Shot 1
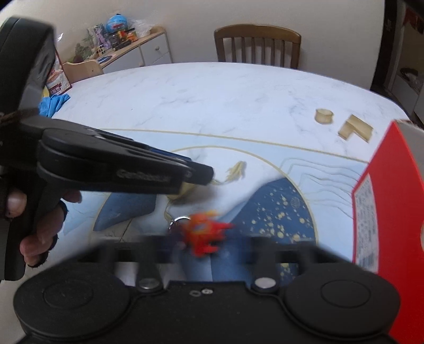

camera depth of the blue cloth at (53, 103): 0.457 m.
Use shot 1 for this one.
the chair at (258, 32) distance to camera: 0.782 m.
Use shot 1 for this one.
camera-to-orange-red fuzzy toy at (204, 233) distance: 0.166 m.
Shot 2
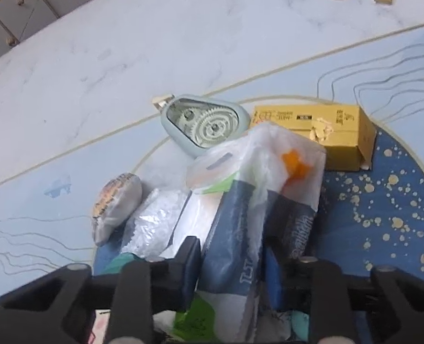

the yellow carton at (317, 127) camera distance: 0.209 m.
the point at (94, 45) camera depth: 0.426 m.
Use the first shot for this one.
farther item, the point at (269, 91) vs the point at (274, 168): The point at (269, 91).
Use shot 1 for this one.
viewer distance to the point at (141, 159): 0.094 m.
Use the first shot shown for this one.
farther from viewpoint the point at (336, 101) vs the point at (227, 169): The point at (336, 101).
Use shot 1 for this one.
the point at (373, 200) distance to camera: 0.135 m.
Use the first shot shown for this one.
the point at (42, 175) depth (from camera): 0.067 m.
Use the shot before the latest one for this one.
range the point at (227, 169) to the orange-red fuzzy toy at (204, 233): 0.097 m.
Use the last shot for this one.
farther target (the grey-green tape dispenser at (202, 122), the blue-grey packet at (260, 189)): The grey-green tape dispenser.
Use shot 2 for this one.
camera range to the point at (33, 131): 0.387 m.
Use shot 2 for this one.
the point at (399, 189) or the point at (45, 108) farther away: The point at (45, 108).
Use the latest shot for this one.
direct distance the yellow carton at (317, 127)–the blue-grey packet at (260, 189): 0.092 m.
